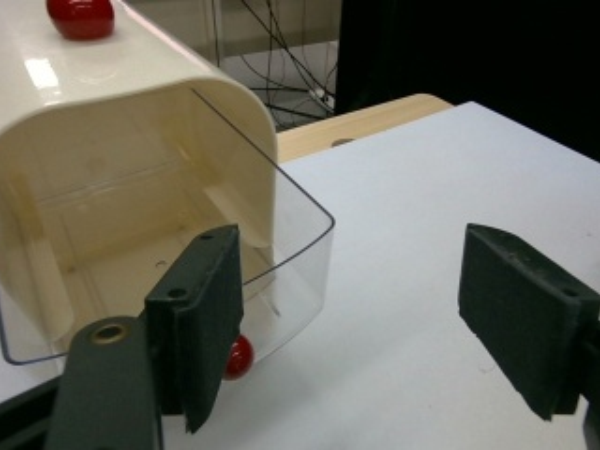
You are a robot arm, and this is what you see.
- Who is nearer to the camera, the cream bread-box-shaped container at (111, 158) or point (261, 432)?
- point (261, 432)
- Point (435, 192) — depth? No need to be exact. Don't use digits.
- nineteen inches
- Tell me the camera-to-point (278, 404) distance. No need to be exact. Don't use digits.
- eleven inches
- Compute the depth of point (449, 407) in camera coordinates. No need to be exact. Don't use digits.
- eleven inches
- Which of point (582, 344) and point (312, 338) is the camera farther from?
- point (312, 338)
